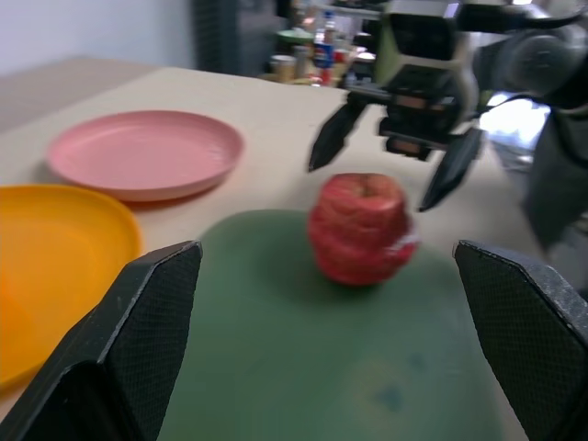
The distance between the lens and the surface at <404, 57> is 22.8 centimetres.
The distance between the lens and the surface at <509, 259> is 7.7 centimetres.
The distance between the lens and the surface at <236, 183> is 37.1 centimetres.
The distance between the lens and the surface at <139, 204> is 32.7 centimetres.
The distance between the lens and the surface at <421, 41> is 21.5 centimetres.
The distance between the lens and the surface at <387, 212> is 21.9 centimetres.
